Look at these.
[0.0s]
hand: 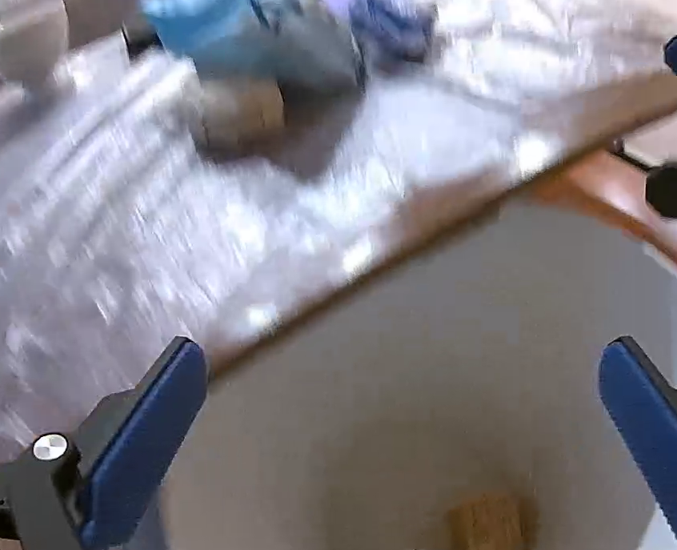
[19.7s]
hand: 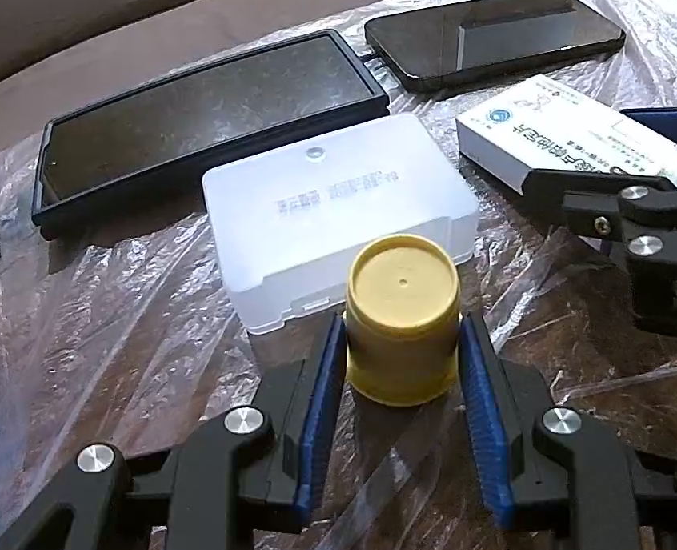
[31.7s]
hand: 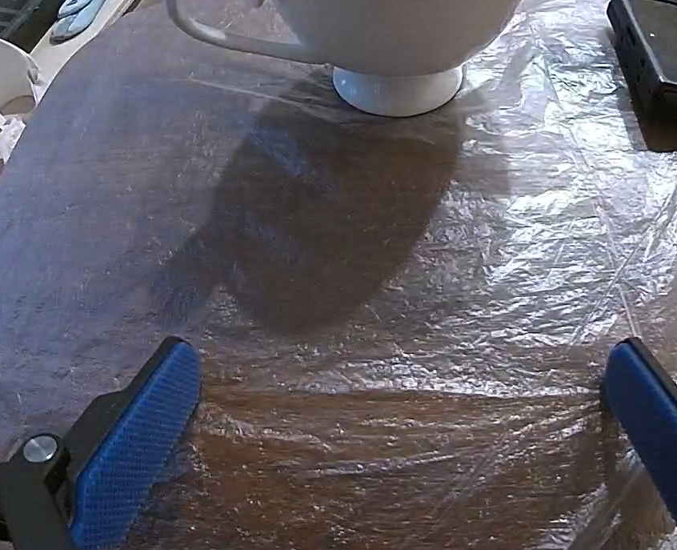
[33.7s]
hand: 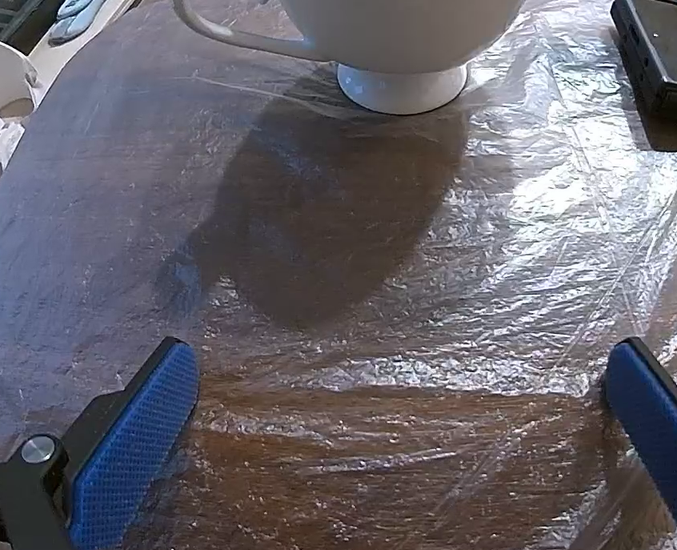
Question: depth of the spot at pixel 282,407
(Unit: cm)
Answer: Roughly 10.8 cm from the viewpoint.

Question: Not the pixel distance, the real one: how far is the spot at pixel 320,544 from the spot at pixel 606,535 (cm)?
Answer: 6.1 cm

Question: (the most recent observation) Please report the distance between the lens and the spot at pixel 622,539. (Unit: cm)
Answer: 8.3 cm from the camera.

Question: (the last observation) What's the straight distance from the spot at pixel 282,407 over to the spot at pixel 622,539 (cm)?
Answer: It's about 8.2 cm.

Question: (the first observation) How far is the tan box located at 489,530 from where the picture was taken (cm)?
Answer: The depth is 33.8 cm.

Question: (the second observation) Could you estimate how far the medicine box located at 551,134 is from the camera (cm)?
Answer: Close to 15.6 cm.

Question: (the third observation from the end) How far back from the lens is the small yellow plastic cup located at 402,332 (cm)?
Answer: That's 10.1 cm.

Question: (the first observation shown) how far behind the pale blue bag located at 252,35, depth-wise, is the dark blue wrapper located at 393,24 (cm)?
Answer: About 6.2 cm further away.

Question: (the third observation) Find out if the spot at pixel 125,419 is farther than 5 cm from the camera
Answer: yep

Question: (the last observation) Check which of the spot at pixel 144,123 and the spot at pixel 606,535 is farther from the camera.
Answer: The more distant is the spot at pixel 144,123.

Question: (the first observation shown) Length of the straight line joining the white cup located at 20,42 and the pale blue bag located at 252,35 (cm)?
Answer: That's roughly 23.0 cm.

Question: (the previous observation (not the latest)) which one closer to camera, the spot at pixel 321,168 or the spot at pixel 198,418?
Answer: The spot at pixel 198,418 is nearer.

